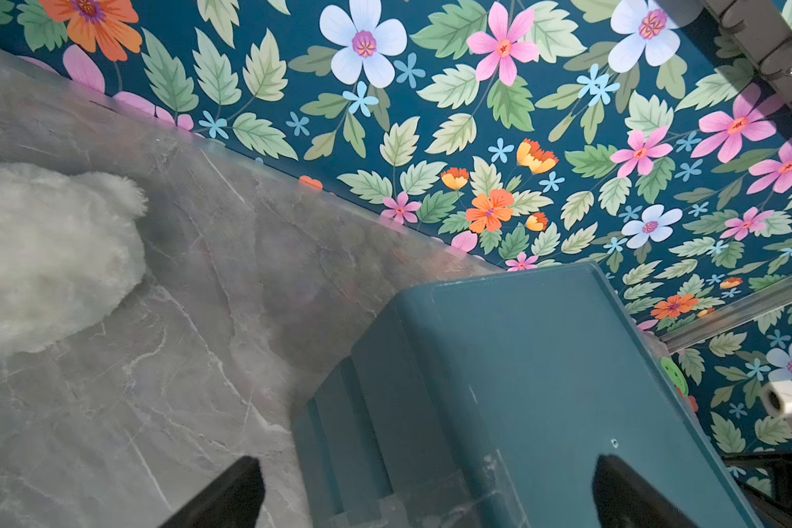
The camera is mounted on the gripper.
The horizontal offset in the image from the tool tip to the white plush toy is 21.8 centimeters to the left.
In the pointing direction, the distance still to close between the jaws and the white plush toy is 11.9 centimeters.
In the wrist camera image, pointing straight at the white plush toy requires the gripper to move up.
